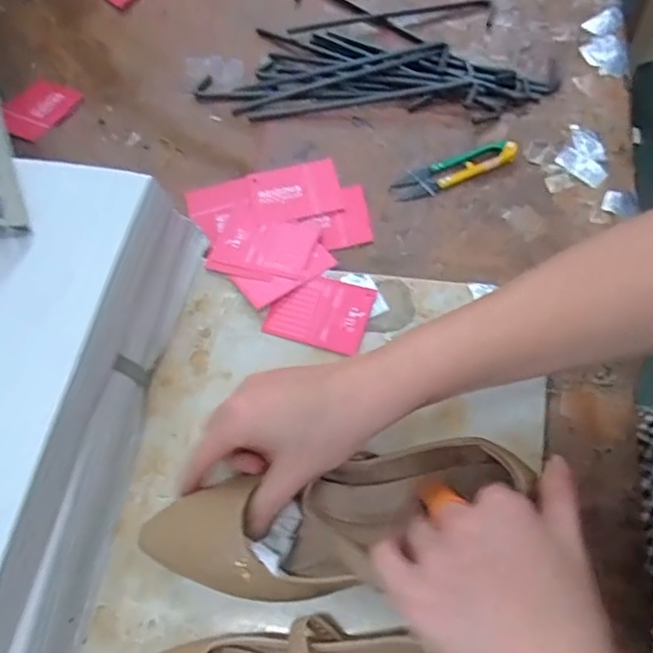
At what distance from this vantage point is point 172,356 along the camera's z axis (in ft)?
1.492

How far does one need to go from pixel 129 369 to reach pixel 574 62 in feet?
1.521

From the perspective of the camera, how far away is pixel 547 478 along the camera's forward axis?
330mm

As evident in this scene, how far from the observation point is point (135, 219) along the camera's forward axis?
0.424 meters

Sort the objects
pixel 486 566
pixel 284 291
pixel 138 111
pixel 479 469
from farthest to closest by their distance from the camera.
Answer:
1. pixel 138 111
2. pixel 284 291
3. pixel 479 469
4. pixel 486 566

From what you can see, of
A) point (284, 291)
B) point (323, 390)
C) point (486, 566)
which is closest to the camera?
point (486, 566)

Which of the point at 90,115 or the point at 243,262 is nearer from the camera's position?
the point at 243,262

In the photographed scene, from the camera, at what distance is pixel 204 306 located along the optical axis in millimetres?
469

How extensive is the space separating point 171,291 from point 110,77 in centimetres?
28.4

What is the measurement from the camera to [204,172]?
0.548 m

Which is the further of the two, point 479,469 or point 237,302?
point 237,302

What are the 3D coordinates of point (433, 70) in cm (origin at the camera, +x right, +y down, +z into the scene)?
(9.3, -22.1, 54.7)

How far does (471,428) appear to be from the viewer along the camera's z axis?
1.367ft

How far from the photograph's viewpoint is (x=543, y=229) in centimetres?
47.9

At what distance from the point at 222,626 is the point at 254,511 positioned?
80mm

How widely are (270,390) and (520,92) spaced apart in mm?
360

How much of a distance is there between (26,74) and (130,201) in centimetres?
29.7

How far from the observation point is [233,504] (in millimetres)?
366

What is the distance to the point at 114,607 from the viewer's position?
0.387m

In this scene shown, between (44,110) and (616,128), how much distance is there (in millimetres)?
507

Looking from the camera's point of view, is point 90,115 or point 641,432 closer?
point 641,432

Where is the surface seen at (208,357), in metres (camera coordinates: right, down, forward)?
(-0.086, 0.023, 0.450)

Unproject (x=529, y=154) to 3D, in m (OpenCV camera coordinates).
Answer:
(0.165, -0.140, 0.509)
